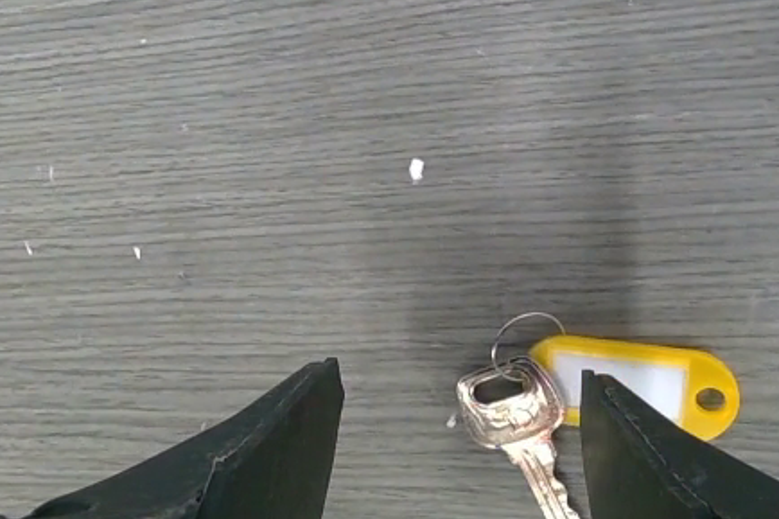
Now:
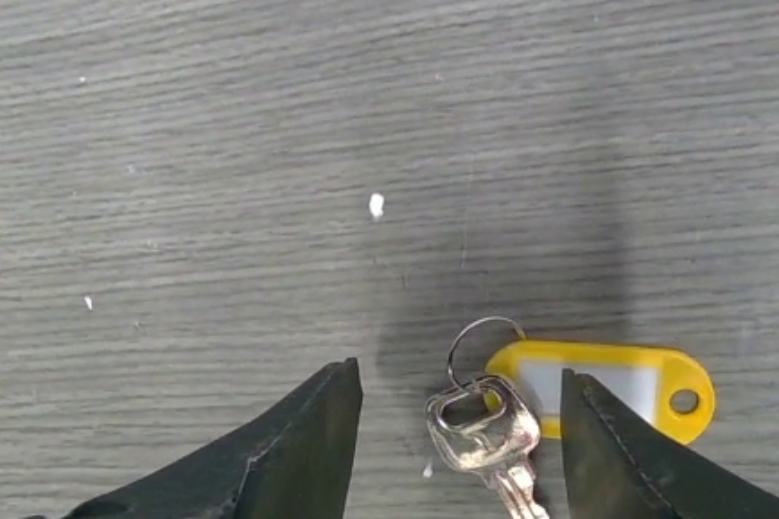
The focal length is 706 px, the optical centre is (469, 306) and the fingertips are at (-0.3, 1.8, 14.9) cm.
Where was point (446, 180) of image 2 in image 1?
[482, 148]
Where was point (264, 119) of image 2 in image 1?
[314, 85]
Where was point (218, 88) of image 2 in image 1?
[272, 54]
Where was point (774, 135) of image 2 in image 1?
out of view
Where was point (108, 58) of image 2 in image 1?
[169, 22]
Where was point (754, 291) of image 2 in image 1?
[764, 262]
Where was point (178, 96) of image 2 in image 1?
[234, 60]
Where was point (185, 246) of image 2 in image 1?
[233, 202]
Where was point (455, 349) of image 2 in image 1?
[484, 309]
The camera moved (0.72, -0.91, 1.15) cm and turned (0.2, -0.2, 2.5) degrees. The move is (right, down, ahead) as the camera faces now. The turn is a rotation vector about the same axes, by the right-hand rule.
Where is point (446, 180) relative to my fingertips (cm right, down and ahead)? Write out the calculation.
Match in image 1: (482, 148)
Lens distortion: small
Corrected for the turn = (482, 148) rotated by (-0.2, 0.2, -2.5) degrees = (478, 150)
Parallax in x = 478 - 446 = 32 px
Pixels from centre = 478 - 469 = 9 px
Depth = (focal length × move right - pixels from centre × move ahead) / parallax = (706 × 0.72 - 9 × 1.15) / 32 = (508.32 - 10.35) / 32 = 497.97 / 32 = 15.6 cm
Right of the camera = (x - centre x) × depth / focal length = (446 - 469) × 15.6 / 706 = -0.5 cm
Down from the camera = (y - centre y) × depth / focal length = (180 - 306) × 15.6 / 706 = -2.8 cm
From the fingertips = (right, down, depth) - fingertips = (-0.5, -2.8, 15.6) - (-0.3, 1.8, 14.9) = (-0.2, -4.6, 0.7) cm
Would closing now pinch that exact spot? no
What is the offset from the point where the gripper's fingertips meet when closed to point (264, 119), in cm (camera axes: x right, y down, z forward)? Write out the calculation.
Match in image 1: (314, 85)
Lens distortion: small
Corrected for the turn = (314, 85) rotated by (-0.2, 0.2, -2.5) degrees = (307, 95)
Parallax in x = 307 - 264 = 43 px
Pixels from centre = 307 - 469 = -162 px
Depth = (focal length × move right - pixels from centre × move ahead) / parallax = (706 × 0.72 - (-162) × 1.15) / 43 = (508.32 - (-186.3)) / 43 = 694.62 / 43 = 16.2 cm
Right of the camera = (x - centre x) × depth / focal length = (264 - 469) × 16.2 / 706 = -4.7 cm
Down from the camera = (y - centre y) × depth / focal length = (119 - 306) × 16.2 / 706 = -4.3 cm
From the fingertips = (right, down, depth) - fingertips = (-4.7, -4.3, 16.2) - (-0.3, 1.8, 14.9) = (-4.4, -6.1, 1.3) cm
Would closing now pinch that exact spot? no
